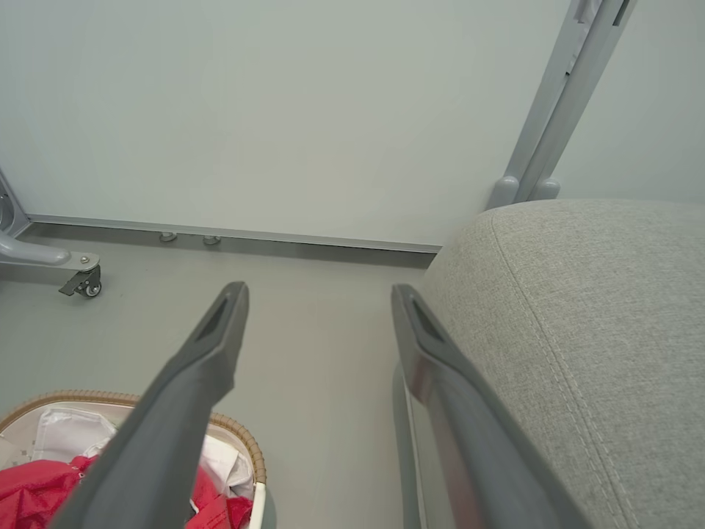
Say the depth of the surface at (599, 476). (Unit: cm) 19.7 cm
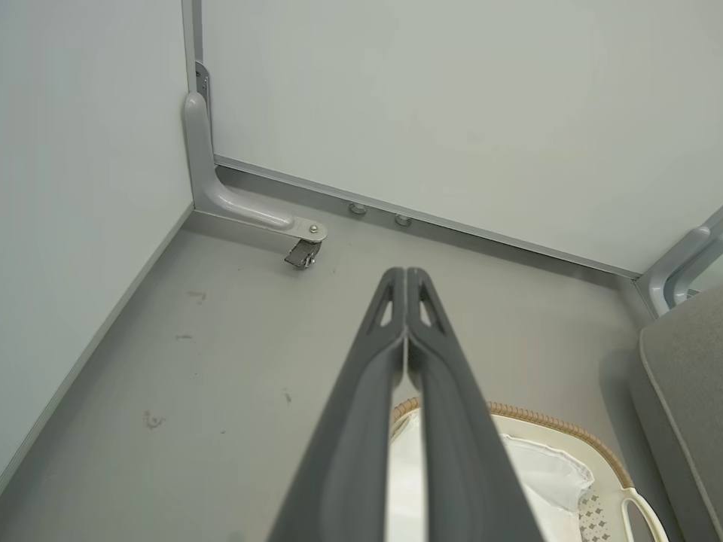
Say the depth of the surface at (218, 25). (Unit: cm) 50.9 cm
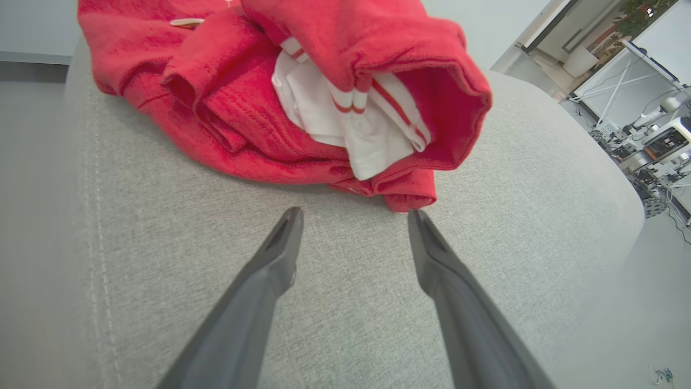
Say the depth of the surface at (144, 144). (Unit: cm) 17.3 cm
